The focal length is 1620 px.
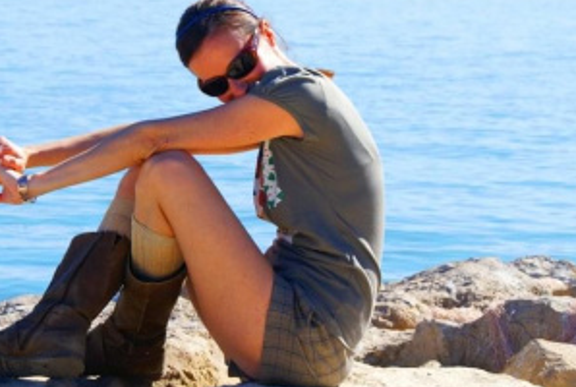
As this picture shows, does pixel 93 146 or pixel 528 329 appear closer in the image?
pixel 93 146

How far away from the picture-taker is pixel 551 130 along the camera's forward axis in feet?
70.6

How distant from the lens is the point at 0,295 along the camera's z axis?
1045 cm

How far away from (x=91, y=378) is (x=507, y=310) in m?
1.61

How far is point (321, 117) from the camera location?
4.00 metres

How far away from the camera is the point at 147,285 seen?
4208 millimetres

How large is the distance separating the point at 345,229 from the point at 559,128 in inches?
711

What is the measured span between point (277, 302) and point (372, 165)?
1.41 feet

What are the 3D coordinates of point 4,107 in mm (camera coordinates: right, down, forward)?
(-4146, -1258, 23512)

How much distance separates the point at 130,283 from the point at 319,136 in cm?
66

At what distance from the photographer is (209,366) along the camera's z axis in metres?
4.67

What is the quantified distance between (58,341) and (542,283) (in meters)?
3.38

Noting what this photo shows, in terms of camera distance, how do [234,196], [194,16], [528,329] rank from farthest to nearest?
[234,196] → [528,329] → [194,16]

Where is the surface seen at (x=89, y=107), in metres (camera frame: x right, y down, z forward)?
(-2.94, -1.28, 23.87)

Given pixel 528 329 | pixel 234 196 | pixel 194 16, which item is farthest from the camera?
pixel 234 196

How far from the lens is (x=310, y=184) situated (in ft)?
13.4

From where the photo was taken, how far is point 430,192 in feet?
50.3

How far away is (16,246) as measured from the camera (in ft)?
39.9

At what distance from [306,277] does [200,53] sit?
2.06ft

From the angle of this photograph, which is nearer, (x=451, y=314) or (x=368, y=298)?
(x=368, y=298)

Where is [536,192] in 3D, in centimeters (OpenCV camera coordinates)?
(238, -1, 1562)

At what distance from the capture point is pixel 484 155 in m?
18.5

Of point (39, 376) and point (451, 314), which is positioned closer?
point (39, 376)
